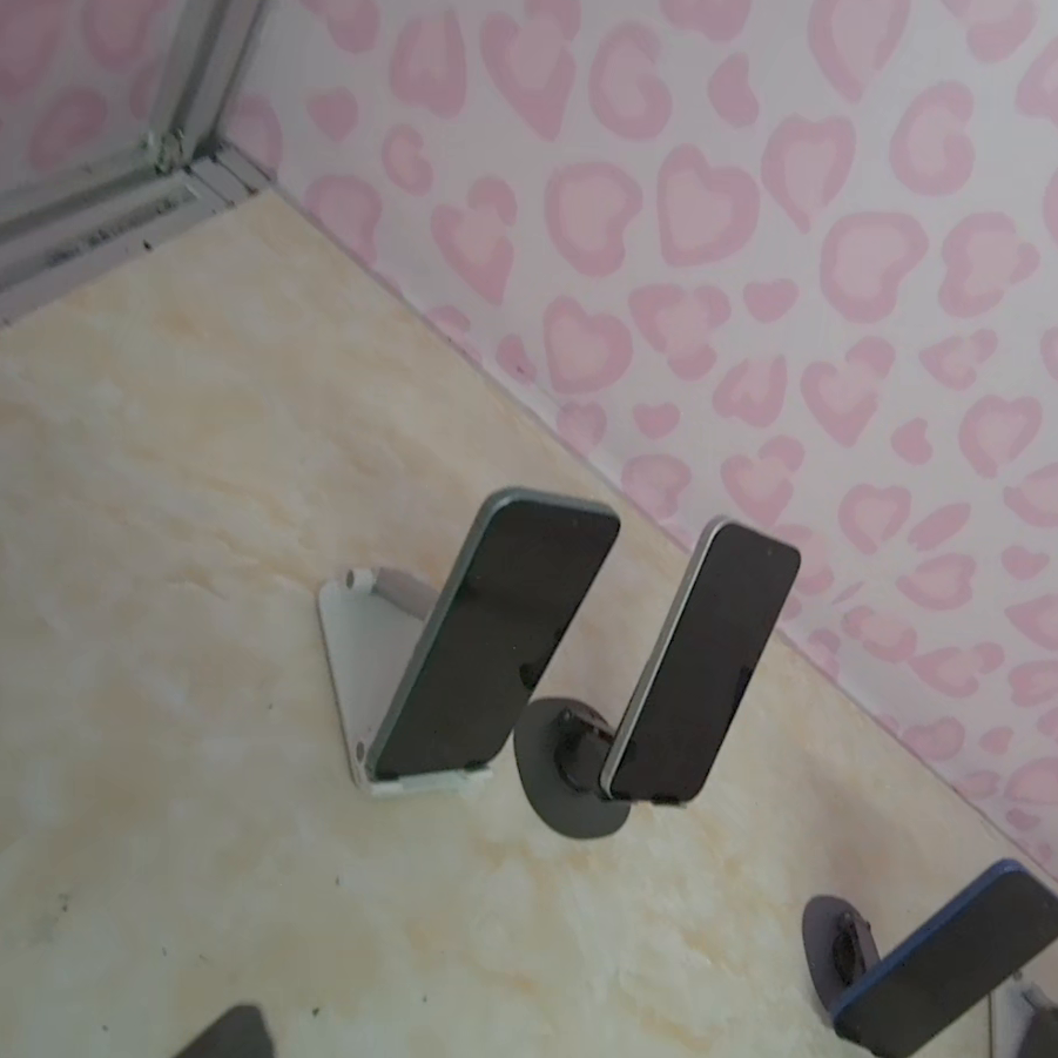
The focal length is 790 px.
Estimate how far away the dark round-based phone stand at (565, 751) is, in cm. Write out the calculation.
Actual size ≈ 7.9 cm
Edges: (553, 697), (585, 838)
Apparent size = √((585 − 553)² + (838 − 697)²) = 145 px
Depth = focal length × actual size ÷ apparent size = 790 × 7.9 ÷ 145 = 43.0 cm
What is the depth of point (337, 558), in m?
0.425
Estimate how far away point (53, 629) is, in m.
0.316
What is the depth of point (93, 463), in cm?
36.1
